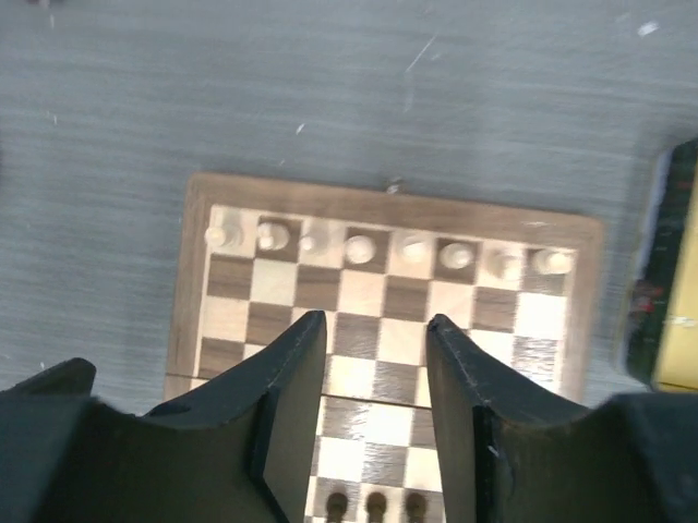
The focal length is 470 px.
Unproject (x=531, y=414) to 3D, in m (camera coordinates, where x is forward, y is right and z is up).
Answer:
(0.069, 0.028, -0.023)

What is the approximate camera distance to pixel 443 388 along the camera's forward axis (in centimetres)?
10.3

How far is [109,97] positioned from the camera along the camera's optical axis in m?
0.364

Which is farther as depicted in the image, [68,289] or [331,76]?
[68,289]

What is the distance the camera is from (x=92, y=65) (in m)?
0.365

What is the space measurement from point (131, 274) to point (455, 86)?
278mm

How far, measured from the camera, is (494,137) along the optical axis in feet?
1.105

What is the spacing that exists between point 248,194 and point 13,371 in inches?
9.24

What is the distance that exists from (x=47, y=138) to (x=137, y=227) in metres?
0.096

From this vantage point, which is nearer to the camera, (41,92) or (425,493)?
(425,493)

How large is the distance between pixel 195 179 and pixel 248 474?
0.972 ft

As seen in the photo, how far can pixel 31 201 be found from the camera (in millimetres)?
373

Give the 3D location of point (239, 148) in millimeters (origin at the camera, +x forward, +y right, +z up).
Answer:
(356, -80, 83)

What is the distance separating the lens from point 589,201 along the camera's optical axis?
33.1 cm

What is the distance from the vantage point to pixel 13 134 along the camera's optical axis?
0.372 meters

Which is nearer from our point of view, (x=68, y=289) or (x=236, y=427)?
(x=236, y=427)

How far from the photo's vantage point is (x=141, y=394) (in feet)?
1.209
